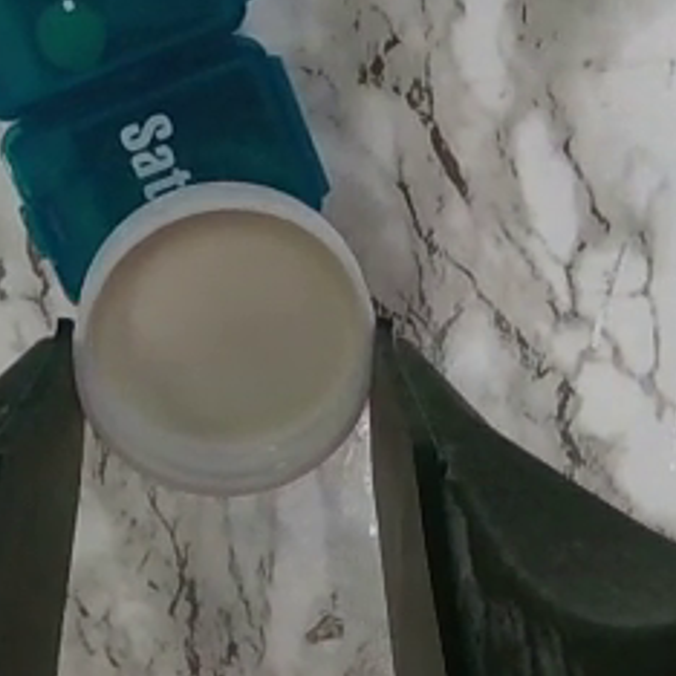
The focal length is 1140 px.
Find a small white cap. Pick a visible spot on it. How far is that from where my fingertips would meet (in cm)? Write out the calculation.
Where the fingertips would meet: pixel (227, 364), depth ≈ 14.9 cm
Small white cap: pixel (223, 339), depth ≈ 14.5 cm
Ahead = object depth - fingertip depth = 14.5 - 14.9 = -0.4 cm
Right of the fingertips ≈ 0.0 cm
Down from the fingertips ≈ -0.4 cm
Total distance = sqrt(ahead^2 + right^2 + down^2) = sqrt((-0.4)^2 + 0.0^2 + (-0.4)^2) = 0.6 cm
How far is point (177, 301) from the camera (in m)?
0.144
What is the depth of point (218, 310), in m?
0.144
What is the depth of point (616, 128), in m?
0.179
